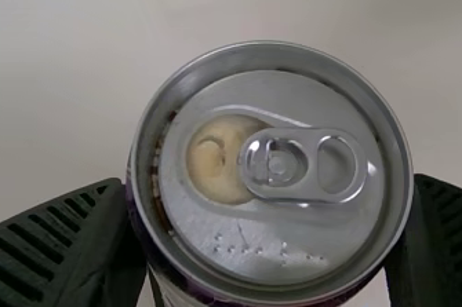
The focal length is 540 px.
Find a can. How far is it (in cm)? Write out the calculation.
Pixel: (269, 167)
Edge pixels: (141, 240), (398, 122)
Apparent span = √((398 - 141)² + (240 - 122)²) = 283 px
Actual span ≈ 5.8 cm
Depth = focal length × actual span / apparent span = 540 × 5.8 / 283 = 11.1 cm
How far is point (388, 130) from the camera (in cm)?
11.8
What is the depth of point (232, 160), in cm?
11.0
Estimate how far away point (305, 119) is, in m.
0.116
